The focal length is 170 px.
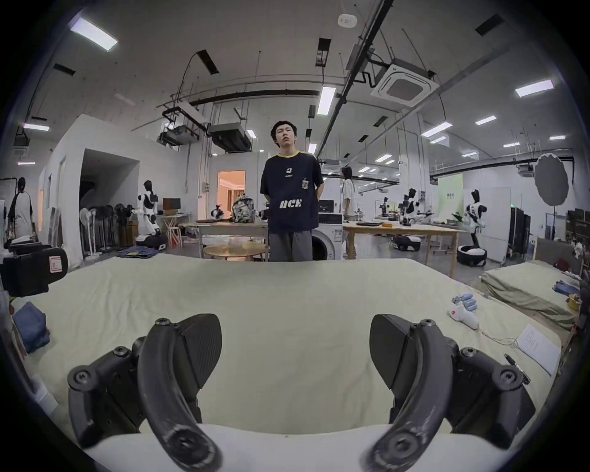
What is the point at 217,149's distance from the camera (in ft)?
20.02

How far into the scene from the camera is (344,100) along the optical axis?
10.900ft

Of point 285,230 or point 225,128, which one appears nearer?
point 285,230

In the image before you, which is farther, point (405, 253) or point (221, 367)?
point (405, 253)

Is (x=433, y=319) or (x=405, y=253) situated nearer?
(x=433, y=319)

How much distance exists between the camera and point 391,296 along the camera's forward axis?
1.836 ft

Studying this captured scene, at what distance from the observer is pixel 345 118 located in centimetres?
657.2

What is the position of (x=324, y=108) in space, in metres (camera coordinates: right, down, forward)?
(0.739, -3.156, 3.556)

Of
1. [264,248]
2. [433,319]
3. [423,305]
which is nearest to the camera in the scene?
[433,319]

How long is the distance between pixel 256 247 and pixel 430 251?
4.41 metres

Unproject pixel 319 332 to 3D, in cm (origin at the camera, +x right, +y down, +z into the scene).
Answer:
(6.3, 24.5, 39.6)

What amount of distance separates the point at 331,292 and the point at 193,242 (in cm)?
471.6

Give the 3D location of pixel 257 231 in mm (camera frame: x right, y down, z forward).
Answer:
(-370, -48, 1708)

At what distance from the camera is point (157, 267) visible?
2.382 ft

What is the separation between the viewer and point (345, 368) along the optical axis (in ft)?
0.91

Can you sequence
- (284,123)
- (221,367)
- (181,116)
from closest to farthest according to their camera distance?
(221,367)
(284,123)
(181,116)

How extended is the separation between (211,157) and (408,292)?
24.122ft

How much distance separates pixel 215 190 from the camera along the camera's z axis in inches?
243.38

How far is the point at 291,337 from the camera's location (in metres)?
0.38

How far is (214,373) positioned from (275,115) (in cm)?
854.4

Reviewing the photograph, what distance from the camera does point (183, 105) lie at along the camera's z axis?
8.978ft

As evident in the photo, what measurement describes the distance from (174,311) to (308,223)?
1.01 meters

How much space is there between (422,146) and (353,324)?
7.81 metres
